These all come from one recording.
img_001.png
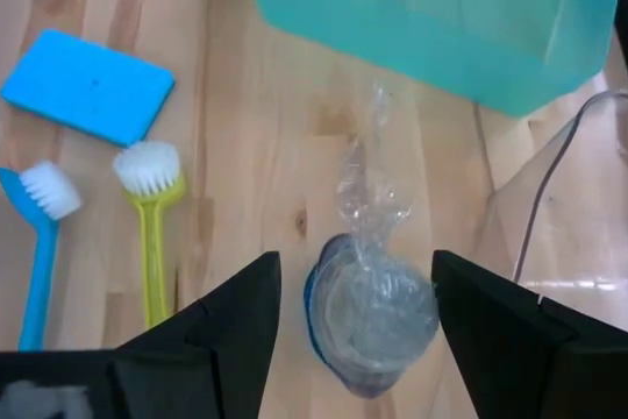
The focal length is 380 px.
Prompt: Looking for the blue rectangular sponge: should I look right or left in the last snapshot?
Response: left

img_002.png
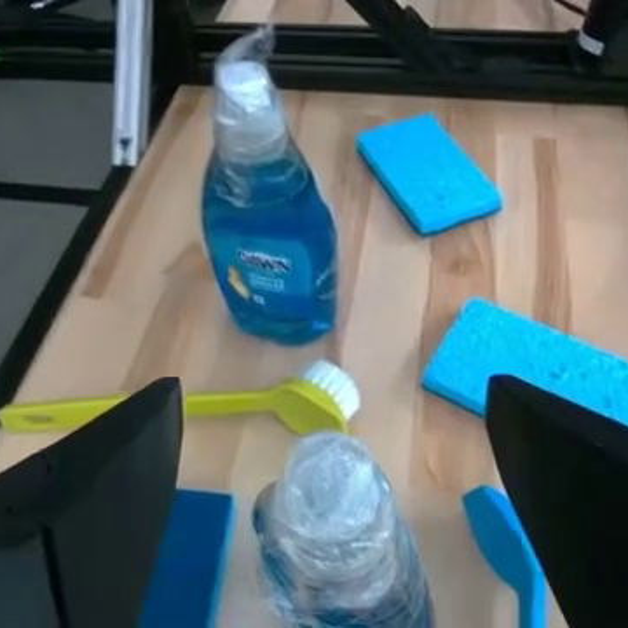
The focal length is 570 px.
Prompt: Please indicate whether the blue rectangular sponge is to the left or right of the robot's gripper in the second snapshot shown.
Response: right

